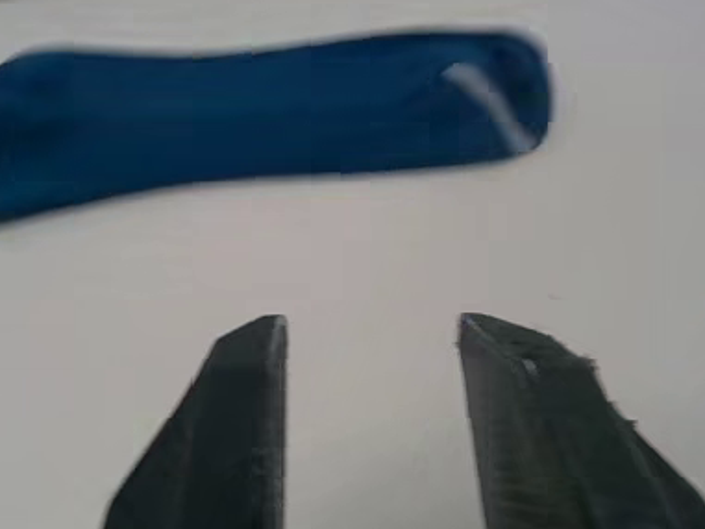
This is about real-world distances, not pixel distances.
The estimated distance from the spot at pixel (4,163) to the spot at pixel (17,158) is 0.2 in.
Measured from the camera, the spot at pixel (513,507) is 3.0 in away.
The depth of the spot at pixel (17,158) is 8.8 in.
